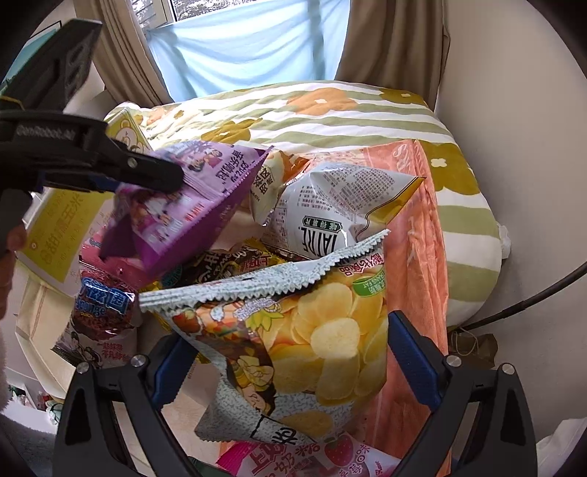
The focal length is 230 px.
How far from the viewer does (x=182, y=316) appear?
7.3 cm

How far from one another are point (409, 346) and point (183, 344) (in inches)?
3.71

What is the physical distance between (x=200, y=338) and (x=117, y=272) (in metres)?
0.15

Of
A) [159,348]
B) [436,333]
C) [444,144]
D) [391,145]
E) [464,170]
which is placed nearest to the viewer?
[159,348]

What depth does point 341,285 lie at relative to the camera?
0.307 feet

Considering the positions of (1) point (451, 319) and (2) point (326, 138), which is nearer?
(1) point (451, 319)

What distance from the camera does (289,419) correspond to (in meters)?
0.08

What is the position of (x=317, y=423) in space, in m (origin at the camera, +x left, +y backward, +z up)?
(-0.011, -0.080, -0.079)

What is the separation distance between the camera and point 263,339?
7.5 cm

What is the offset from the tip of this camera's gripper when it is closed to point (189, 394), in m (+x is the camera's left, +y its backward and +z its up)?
(0.088, -0.016, -0.084)

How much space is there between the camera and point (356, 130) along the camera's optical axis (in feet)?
2.03

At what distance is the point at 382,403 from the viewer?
5.05 inches

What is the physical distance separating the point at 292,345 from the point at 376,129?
0.72m

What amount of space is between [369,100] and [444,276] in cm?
91.3

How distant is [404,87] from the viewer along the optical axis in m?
0.86

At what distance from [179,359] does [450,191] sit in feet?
1.89

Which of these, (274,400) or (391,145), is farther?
(391,145)

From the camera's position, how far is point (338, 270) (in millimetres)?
99

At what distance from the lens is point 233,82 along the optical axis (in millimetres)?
1122

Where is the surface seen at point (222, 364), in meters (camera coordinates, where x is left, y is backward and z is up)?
(0.029, -0.081, -0.046)

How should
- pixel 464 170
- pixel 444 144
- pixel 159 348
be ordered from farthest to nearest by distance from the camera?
pixel 444 144 → pixel 464 170 → pixel 159 348

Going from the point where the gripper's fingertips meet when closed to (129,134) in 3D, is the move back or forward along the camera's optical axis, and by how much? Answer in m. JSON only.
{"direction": "forward", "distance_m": 0.127}

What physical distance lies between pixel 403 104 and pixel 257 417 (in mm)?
1041

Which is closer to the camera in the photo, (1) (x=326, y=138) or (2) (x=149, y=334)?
(2) (x=149, y=334)

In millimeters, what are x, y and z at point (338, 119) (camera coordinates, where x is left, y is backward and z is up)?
(-154, -668, 447)

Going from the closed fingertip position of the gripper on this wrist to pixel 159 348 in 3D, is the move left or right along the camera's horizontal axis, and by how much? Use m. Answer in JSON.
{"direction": "left", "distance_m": 0.056}

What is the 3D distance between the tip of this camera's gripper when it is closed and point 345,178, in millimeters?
106
